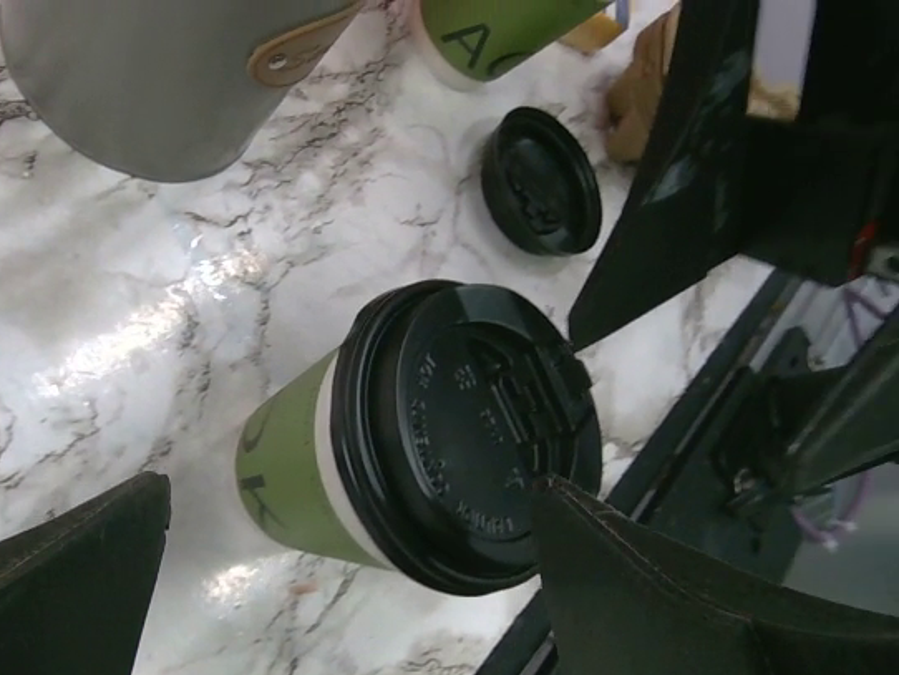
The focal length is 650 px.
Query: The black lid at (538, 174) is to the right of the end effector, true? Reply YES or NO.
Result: YES
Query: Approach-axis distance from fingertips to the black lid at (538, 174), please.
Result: 27.9 cm
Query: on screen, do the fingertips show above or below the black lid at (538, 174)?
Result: below
